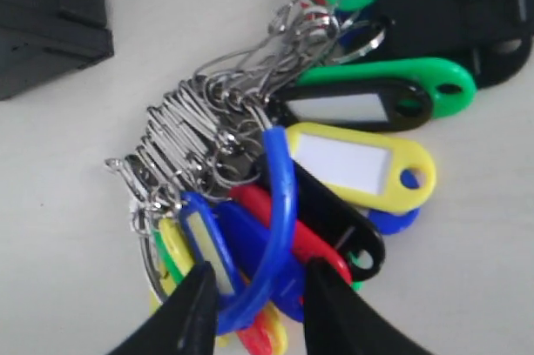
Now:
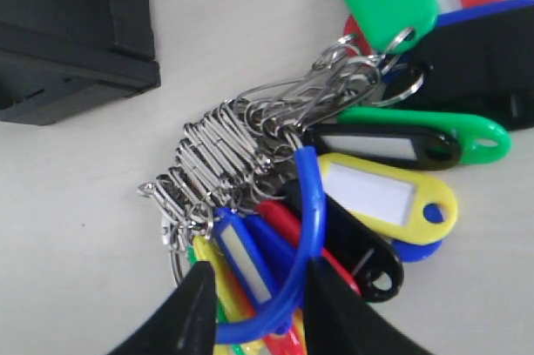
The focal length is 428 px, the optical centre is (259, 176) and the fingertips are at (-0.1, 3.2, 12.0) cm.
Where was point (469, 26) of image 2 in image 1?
out of view
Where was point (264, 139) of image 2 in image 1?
[226, 116]
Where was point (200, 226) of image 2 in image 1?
[166, 209]
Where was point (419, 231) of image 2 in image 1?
[397, 199]
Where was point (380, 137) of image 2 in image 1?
[346, 96]
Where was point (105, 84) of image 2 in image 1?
[55, 53]
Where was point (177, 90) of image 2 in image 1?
[132, 59]
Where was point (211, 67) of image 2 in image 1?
[166, 34]
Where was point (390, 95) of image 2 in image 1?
[352, 49]
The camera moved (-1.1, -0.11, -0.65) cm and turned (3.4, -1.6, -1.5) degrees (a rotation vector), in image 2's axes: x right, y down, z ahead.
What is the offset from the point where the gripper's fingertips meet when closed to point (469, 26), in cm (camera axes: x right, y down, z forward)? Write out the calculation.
Same point in image 1: out of view, so can't triangulate
Depth ~ 12.1 cm
Right of the camera = (x - centre x) * depth / focal length = (469 - 259) * 12.1 / 428 = 5.9 cm
Down from the camera = (y - centre y) * depth / focal length = (26 - 176) * 12.1 / 428 = -4.2 cm
Offset = (right, down, depth) - fingertips = (5.9, -4.2, 12.1) - (-0.1, 3.2, 12.0) = (6.0, -7.4, 0.1) cm
Is that point where the fingertips would close? no
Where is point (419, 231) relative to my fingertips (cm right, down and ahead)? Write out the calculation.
Same point in image 1: (397, 199)
Lens distortion: small
Corrected for the turn = (397, 199) rotated by (-3.4, 1.6, 1.5) degrees = (410, 229)
Shift in x = 410 - 419 = -9 px, too small to triangulate
Depth ~ 13.4 cm
Right of the camera = (x - centre x) * depth / focal length = (419 - 259) * 13.4 / 428 = 5.0 cm
Down from the camera = (y - centre y) * depth / focal length = (231 - 176) * 13.4 / 428 = 1.7 cm
Offset = (right, down, depth) - fingertips = (5.0, 1.7, 13.4) - (-0.1, 3.2, 12.0) = (5.1, -1.5, 1.4) cm
Is that point where the fingertips would close? no
